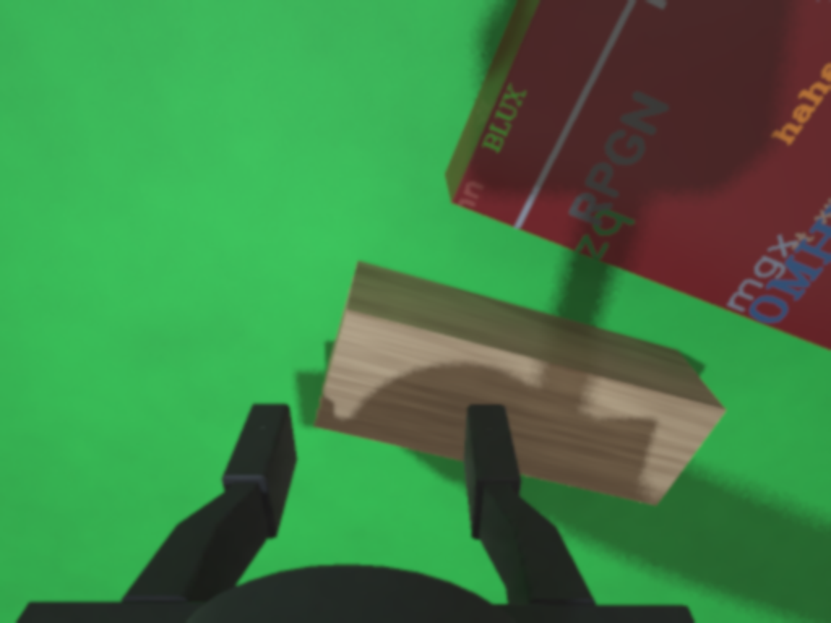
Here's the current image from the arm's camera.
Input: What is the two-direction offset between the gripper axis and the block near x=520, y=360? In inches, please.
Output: Right: 1.6 inches / up: 0.6 inches.
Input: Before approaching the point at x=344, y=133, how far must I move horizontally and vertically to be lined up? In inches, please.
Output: Left: 0.4 inches / up: 2.8 inches.
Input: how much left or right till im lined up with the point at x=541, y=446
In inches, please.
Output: Right: 1.9 inches.
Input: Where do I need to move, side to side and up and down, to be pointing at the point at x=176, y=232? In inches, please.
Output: Left: 2.6 inches / up: 1.6 inches.
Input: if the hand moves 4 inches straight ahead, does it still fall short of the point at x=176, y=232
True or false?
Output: False.
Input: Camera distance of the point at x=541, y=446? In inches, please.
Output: 6.6 inches.
